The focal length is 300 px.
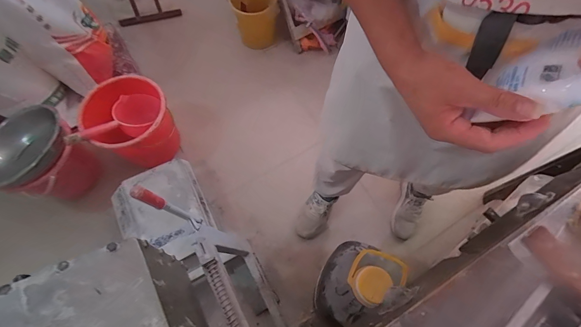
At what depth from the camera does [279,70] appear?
1.655 metres

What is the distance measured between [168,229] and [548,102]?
1.082 meters

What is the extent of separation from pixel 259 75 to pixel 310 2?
1.508ft

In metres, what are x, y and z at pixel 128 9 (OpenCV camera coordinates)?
(-1.066, -1.013, 1.962)

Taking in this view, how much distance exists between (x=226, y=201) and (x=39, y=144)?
73.9 cm

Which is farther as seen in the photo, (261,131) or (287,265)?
(261,131)

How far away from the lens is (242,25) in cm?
151.8

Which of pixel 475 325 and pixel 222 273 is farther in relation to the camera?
pixel 222 273

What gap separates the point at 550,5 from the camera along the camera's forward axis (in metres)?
0.279

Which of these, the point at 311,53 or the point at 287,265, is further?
the point at 311,53

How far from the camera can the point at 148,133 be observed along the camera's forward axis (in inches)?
43.87

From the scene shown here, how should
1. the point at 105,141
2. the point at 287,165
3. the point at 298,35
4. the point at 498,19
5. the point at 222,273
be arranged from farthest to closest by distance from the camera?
the point at 298,35
the point at 287,165
the point at 105,141
the point at 222,273
the point at 498,19

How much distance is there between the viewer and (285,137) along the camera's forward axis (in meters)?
1.684

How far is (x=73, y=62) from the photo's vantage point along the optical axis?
4.158 ft

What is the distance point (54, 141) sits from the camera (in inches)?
39.39

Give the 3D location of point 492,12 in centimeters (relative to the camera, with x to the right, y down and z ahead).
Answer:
(21.6, -16.2, 31.9)

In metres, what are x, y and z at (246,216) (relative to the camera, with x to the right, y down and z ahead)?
(-0.188, 0.230, 1.287)

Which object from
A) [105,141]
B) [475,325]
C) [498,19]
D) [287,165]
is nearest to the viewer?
[498,19]

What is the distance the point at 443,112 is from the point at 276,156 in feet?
4.280

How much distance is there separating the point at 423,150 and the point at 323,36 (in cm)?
113.9

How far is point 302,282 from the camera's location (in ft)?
3.930

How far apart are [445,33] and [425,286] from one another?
368mm

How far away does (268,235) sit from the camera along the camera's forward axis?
1.266m
